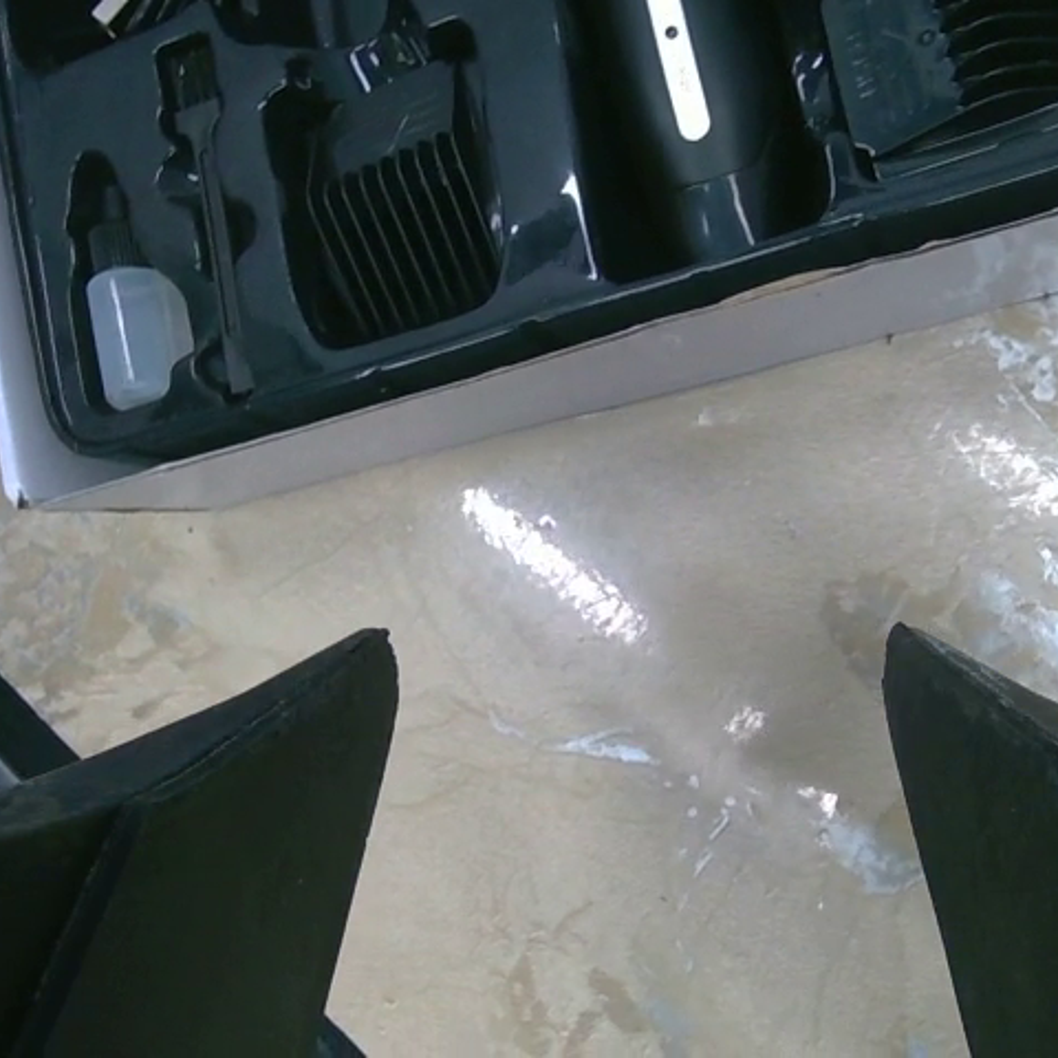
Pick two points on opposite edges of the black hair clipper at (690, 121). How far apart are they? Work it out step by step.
Physical size ~ 3.1 cm
Opposite edges: (631, 136), (783, 99)
Size in pixels = sqrt((783 - 631)**2 + (136 - 99)**2) = 156 px
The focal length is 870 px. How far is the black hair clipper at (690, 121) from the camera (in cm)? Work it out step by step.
Distance = focal length * physical size / size in pixels = 870 * 3.1 / 156 = 17.3 cm
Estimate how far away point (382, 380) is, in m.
0.180
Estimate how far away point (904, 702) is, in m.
0.136
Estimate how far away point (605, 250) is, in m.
0.168
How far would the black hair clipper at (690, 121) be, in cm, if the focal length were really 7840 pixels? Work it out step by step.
Distance = focal length * physical size / size in pixels = 7840 * 3.1 / 156 = 155.8 cm
